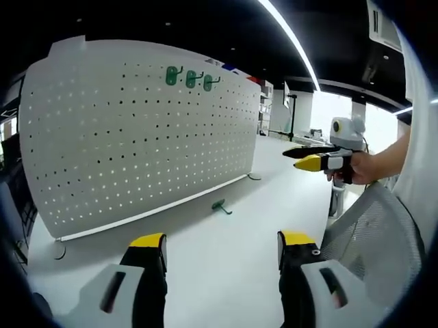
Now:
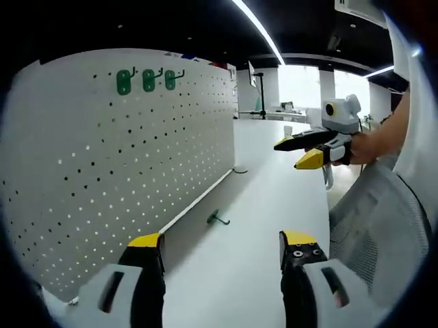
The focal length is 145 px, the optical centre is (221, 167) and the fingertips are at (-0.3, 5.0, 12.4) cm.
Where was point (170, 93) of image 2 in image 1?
[205, 93]
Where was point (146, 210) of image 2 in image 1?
[155, 194]
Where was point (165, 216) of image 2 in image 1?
[169, 201]
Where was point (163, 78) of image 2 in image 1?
[203, 80]
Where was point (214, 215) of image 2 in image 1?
[220, 204]
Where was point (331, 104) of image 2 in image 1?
[338, 121]
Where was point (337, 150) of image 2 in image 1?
[335, 160]
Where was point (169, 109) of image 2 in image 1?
[203, 106]
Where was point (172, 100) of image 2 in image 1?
[206, 100]
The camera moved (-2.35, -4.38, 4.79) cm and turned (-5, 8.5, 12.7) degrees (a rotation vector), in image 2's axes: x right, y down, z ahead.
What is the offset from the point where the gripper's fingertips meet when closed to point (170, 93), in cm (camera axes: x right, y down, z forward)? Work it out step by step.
Match in image 1: (205, 93)
Lens distortion: too large to triangulate
Depth by eye ~ 25.2 cm
Right of the camera ~ -10.2 cm
Down from the camera ~ -14.9 cm
Offset = (right, down, depth) - fingertips = (-10.2, -14.9, 25.2) - (-0.3, 5.0, 12.4) = (-9.9, -19.9, 12.8) cm
Between the fingers? no
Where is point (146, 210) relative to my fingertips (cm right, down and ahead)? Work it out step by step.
Match in image 1: (155, 194)
Lens distortion: too large to triangulate
Depth by eye ~ 25.3 cm
Right of the camera ~ -14.8 cm
Down from the camera ~ 8.7 cm
Offset = (right, down, depth) - fingertips = (-14.8, 8.7, 25.3) - (-0.3, 5.0, 12.4) = (-14.5, 3.7, 12.9) cm
Between the fingers? no
